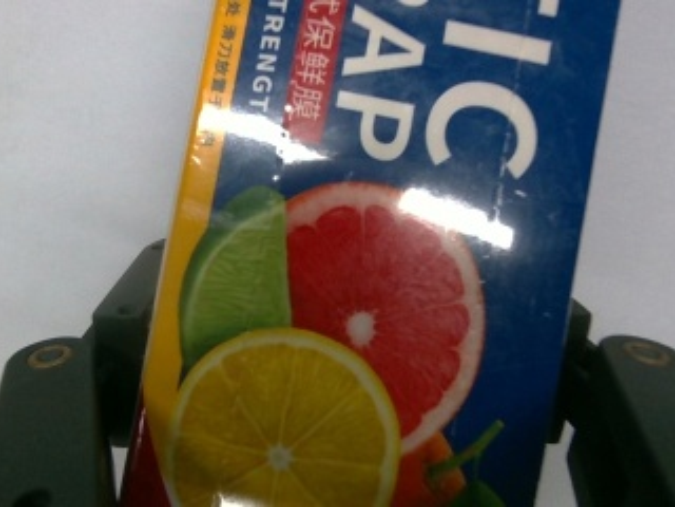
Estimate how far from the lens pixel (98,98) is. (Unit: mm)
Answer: Along the camera's viewing axis, pixel (98,98) is 109 mm out.
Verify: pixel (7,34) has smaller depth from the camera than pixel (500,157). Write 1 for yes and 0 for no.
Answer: 0
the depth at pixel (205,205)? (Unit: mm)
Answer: Pixel (205,205) is at a depth of 70 mm.
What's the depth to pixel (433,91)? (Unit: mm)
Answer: The z-distance from the camera to pixel (433,91) is 74 mm.
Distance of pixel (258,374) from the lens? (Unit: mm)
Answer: The camera sees pixel (258,374) at a depth of 70 mm.
